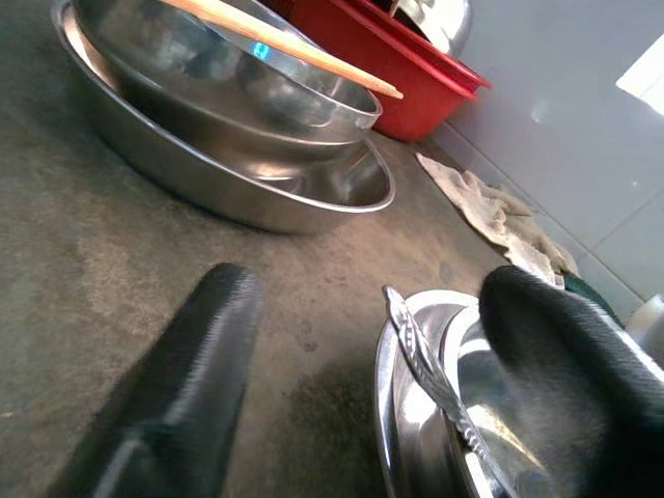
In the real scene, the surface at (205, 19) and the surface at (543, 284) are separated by 4.9 inches, point to point.
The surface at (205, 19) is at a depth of 5.2 inches.
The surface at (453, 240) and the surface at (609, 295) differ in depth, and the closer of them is the surface at (453, 240).
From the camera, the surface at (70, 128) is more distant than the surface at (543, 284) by 3.4 inches.
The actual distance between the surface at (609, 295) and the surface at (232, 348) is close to 20.7 inches.
